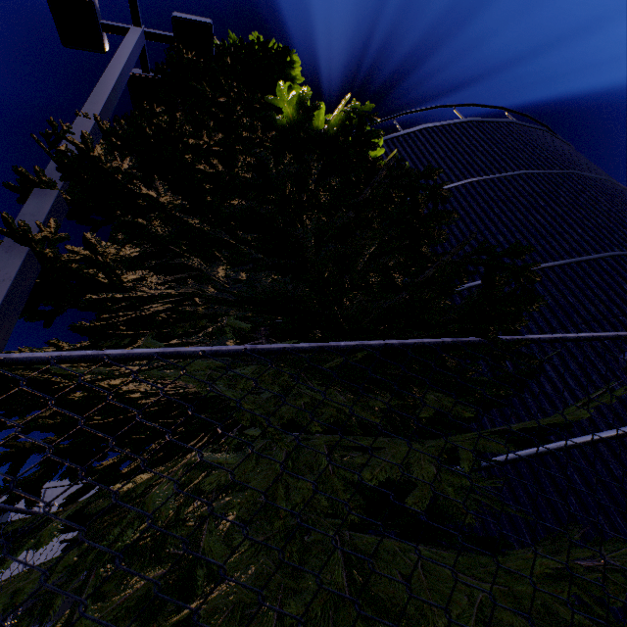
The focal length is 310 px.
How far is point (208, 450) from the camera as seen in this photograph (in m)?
2.70

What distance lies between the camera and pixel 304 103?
2.60 m

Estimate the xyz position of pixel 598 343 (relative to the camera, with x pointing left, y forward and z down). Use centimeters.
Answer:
(-477, 525, 50)

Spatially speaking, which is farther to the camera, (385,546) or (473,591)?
(385,546)

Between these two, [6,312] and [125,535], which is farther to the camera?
[6,312]

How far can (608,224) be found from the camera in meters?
7.01

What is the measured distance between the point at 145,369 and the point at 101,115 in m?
3.22

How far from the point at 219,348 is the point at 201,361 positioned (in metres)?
1.96

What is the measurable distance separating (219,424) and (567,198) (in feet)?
31.8

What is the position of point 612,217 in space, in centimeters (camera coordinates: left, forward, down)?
(-688, 720, -219)

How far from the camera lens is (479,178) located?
26.4 ft

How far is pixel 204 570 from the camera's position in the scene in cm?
196

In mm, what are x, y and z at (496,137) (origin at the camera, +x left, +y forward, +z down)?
(-5418, 9297, -5215)

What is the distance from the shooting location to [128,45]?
15.4 ft

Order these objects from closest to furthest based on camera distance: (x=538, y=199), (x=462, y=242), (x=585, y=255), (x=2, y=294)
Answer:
(x=462, y=242) → (x=2, y=294) → (x=585, y=255) → (x=538, y=199)

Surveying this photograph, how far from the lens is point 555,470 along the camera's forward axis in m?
4.48

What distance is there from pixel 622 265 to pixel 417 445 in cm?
680

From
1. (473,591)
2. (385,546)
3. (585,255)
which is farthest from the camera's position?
(585,255)

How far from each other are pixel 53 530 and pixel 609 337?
138 inches

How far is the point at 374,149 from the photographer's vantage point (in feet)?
9.35

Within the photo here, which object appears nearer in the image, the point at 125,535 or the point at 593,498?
the point at 125,535

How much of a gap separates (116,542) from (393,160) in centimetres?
244

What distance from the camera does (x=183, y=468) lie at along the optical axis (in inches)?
95.6
